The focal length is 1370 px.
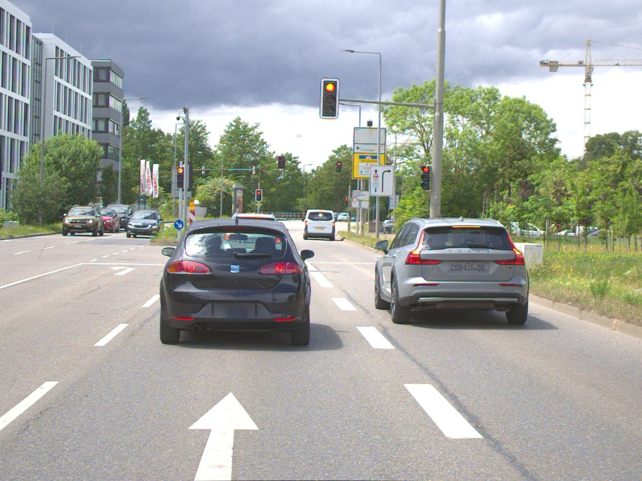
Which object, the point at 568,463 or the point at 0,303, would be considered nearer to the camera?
the point at 568,463

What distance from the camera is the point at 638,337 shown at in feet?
57.9

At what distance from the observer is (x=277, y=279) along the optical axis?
49.0ft

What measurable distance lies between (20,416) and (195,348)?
17.2ft

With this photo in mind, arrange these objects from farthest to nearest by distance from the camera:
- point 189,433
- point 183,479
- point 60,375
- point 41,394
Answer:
point 60,375, point 41,394, point 189,433, point 183,479

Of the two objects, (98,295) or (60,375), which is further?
(98,295)

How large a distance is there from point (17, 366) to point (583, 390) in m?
5.47

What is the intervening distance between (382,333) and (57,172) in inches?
2525

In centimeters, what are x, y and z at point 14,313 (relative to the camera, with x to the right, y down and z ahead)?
(-442, 105, 1974)

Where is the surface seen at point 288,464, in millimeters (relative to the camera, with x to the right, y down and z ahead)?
(-199, 1373, 8466)

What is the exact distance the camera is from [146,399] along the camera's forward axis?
37.3 ft

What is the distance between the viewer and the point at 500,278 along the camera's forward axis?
59.4ft

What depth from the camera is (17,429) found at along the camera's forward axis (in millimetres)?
9649

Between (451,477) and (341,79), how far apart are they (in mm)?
39734

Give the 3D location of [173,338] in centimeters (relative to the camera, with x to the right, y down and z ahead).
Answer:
(-164, 108, 1524)

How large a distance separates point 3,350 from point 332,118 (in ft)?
108

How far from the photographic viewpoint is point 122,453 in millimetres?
8735

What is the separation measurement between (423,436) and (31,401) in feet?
11.1

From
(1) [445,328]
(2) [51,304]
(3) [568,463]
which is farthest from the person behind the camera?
(2) [51,304]

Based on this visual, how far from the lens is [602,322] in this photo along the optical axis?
1965cm

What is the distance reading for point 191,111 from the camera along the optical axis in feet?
212

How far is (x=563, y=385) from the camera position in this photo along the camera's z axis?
12.5m

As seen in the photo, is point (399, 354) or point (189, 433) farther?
point (399, 354)
